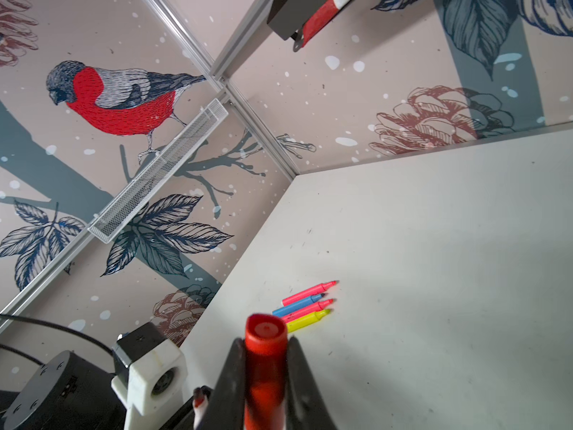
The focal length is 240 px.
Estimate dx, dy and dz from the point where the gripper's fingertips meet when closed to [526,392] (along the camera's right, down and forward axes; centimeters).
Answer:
(22.9, 10.4, 15.1)

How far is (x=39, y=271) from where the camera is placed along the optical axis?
0.53m

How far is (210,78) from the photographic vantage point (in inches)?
28.98

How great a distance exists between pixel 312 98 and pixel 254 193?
0.35 metres

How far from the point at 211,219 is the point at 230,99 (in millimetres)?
368

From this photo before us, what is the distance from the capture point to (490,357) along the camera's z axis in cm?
27.5

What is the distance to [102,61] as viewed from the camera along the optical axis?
58.6 centimetres

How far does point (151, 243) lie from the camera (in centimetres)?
66.6

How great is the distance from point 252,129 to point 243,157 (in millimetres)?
98

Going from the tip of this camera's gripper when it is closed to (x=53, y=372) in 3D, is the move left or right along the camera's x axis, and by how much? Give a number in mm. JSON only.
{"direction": "left", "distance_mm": 193}

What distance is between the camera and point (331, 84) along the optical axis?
23.09 inches

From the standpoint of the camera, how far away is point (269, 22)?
364 mm

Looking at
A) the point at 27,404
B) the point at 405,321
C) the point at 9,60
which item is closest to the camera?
the point at 27,404

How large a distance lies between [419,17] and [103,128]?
72.8 cm

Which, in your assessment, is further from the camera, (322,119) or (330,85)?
(322,119)

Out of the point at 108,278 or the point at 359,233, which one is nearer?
the point at 359,233

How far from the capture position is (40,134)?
1.705ft

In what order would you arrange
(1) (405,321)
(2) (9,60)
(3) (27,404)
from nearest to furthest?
(3) (27,404) < (1) (405,321) < (2) (9,60)

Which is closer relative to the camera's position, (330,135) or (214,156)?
(330,135)

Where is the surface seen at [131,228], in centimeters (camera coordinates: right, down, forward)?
(-43.3, 3.4, 63.5)

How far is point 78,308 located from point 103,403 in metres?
0.52

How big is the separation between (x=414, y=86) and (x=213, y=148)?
559 millimetres

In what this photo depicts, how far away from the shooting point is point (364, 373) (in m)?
0.34

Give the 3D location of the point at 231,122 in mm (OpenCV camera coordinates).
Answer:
(-188, -293, 796)

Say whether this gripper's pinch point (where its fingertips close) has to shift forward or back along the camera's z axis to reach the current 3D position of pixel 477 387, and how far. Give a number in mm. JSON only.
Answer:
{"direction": "forward", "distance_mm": 171}

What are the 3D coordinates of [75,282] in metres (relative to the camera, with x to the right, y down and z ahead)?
(-0.535, 0.160, 0.566)

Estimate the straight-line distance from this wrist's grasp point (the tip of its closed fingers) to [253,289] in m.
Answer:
0.53
